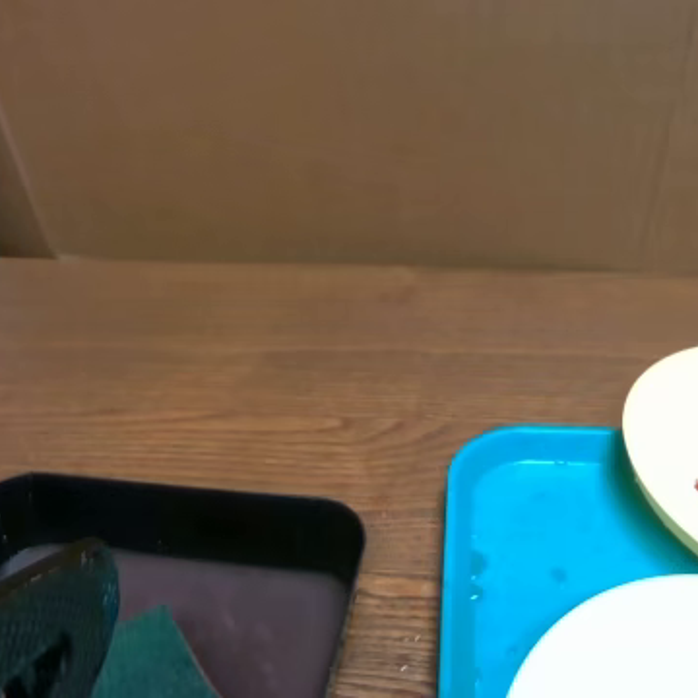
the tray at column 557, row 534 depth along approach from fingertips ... 0.17m
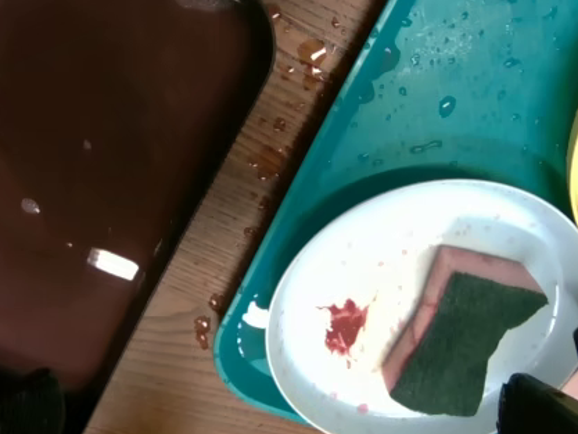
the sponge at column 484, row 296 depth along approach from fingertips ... 0.12m
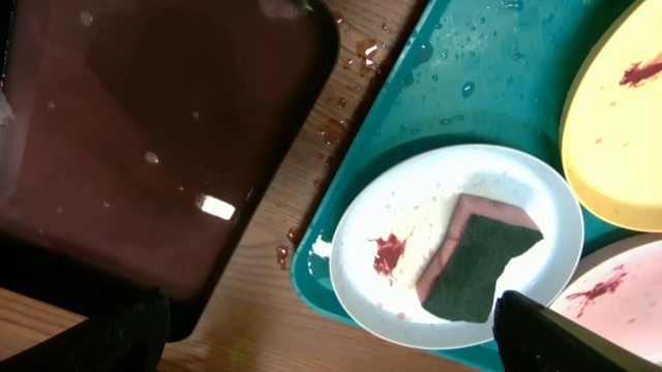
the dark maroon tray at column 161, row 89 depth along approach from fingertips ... 0.15m
